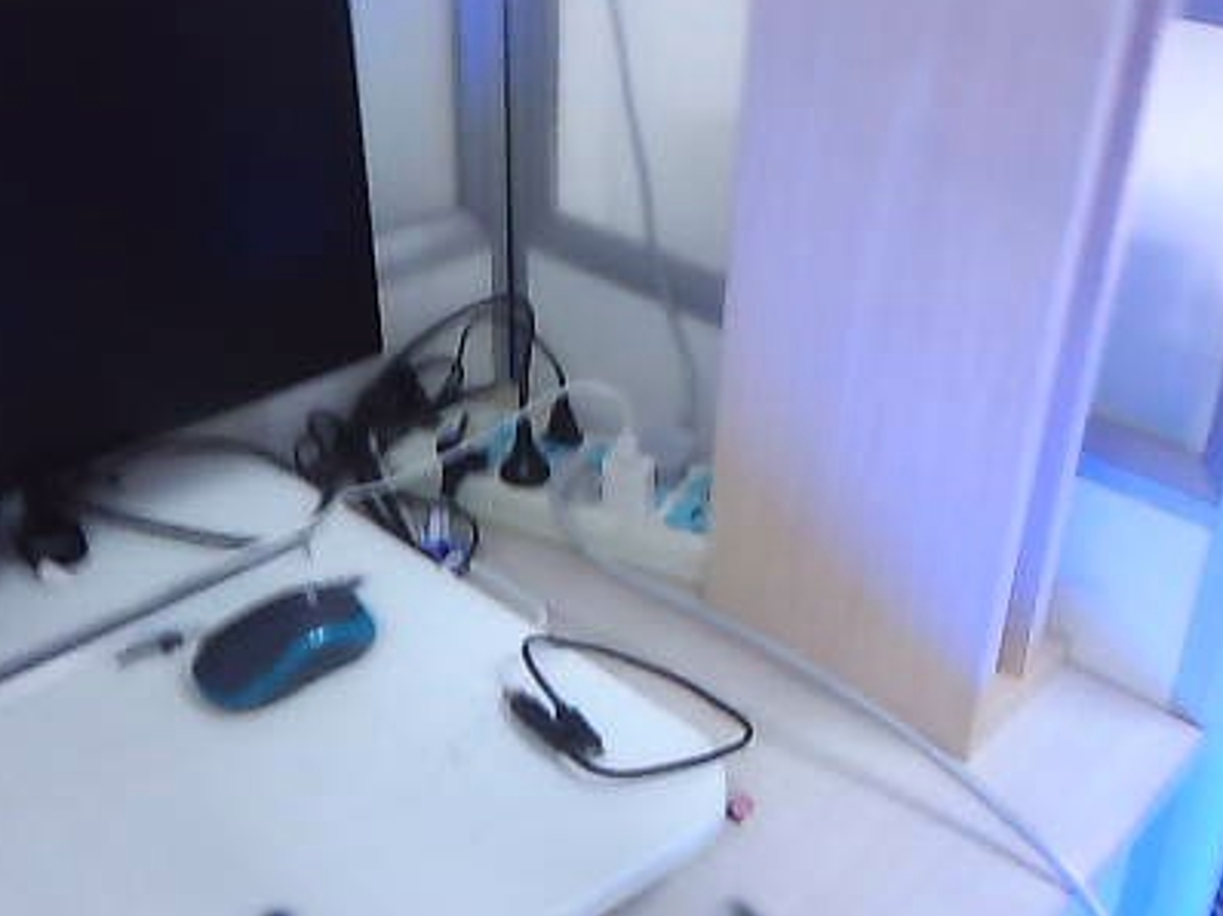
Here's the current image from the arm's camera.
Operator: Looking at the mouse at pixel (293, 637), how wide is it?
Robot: ~5.1 centimeters
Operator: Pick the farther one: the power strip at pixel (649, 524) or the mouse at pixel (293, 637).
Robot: The power strip
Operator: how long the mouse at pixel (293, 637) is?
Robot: ~9.2 centimeters
